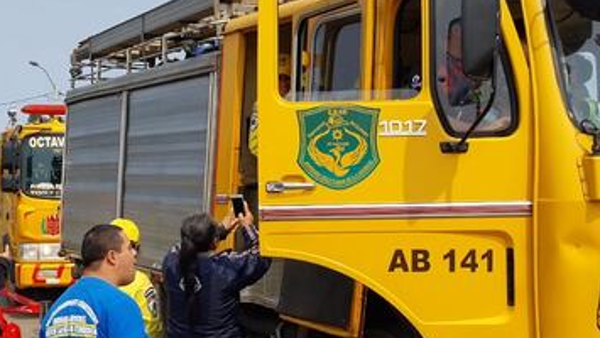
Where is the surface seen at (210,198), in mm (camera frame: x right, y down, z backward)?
(-587, 195, -6532)

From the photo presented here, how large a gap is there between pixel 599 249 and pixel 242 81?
2.89m

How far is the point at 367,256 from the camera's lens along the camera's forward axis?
4.78 metres

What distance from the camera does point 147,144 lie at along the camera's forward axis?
7675 mm

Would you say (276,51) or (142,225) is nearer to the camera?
(276,51)

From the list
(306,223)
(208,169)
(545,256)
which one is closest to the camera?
(545,256)

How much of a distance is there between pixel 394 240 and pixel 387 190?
244 mm

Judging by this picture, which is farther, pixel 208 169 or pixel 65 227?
pixel 65 227

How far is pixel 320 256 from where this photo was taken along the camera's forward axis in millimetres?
4965

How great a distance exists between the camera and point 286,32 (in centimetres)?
575

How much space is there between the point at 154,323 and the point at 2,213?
32.0ft

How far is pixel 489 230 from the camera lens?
4.39 m

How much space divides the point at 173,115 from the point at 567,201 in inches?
147

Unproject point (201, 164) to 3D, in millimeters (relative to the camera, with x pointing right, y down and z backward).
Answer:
(-656, -27, -6672)

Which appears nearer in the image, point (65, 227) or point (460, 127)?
point (460, 127)

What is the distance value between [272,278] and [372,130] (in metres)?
1.35

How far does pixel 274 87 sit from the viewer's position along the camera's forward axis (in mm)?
5130

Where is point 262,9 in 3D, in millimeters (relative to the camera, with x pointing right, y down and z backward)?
(-188, -810, -5076)

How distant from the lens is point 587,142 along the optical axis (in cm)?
419

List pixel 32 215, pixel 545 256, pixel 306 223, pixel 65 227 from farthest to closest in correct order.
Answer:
1. pixel 32 215
2. pixel 65 227
3. pixel 306 223
4. pixel 545 256

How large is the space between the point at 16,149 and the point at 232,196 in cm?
892

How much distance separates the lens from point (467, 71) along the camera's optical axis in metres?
4.23

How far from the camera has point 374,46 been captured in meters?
5.05
